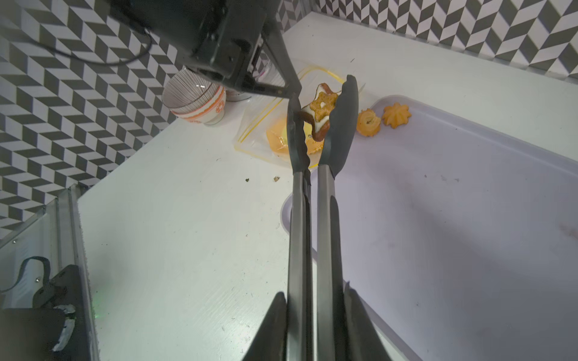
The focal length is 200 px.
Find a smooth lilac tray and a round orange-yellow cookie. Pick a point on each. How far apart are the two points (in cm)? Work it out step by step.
Smooth lilac tray: pixel (458, 201), depth ≈ 24.7 cm
Round orange-yellow cookie: pixel (368, 121), depth ≈ 31.9 cm
Offset across the image ≈ 14.1 cm
Depth offset = 31.9 − 24.7 = 7.2 cm
Straight-line distance = √(offset across the image² + depth offset²) = √(14.1² + 7.2²) = 15.8 cm
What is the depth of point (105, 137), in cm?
45.1
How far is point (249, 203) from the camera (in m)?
0.321
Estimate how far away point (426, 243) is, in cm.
23.3
